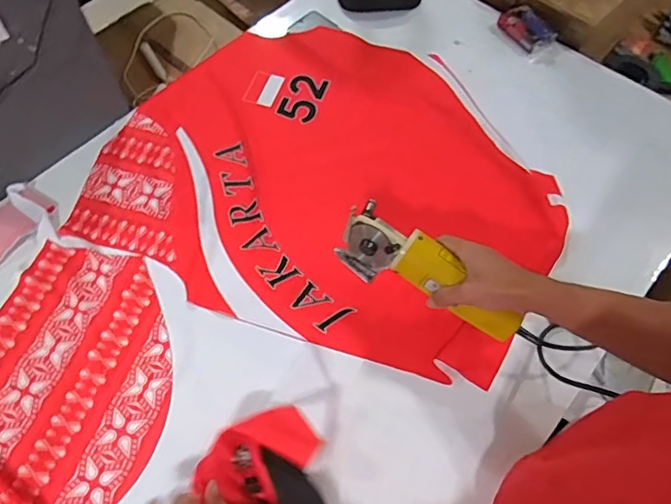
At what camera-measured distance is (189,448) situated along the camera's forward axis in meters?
0.622

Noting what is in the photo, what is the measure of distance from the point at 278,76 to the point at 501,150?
393 mm

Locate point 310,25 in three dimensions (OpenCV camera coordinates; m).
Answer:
(-0.046, -0.419, 0.953)

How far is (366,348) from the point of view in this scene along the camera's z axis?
0.670m

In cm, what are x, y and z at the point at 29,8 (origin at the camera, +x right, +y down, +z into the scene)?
(-38.3, -30.5, 64.5)

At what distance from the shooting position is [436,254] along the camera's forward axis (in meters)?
0.619

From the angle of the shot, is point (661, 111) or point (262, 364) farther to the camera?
point (661, 111)

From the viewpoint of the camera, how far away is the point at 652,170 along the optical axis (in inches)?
31.30

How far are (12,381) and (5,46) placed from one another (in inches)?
16.55

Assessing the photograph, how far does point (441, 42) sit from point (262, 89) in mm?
338

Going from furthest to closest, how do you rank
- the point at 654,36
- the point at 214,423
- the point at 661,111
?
1. the point at 654,36
2. the point at 661,111
3. the point at 214,423

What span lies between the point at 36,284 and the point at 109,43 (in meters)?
0.617

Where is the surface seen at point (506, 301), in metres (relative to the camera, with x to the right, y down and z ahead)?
(0.190, 0.056, 0.573)

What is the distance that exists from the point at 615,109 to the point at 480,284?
0.458m

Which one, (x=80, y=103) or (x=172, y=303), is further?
(x=80, y=103)

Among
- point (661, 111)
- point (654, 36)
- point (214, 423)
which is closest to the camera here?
point (214, 423)

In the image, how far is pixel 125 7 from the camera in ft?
4.447

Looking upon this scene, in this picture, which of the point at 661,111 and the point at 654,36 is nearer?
the point at 661,111

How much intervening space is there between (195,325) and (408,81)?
0.531 m

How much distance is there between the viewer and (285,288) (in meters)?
0.714

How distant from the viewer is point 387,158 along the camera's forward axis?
31.86 inches

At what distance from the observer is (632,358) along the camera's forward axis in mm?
520

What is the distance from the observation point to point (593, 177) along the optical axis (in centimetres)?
82.8
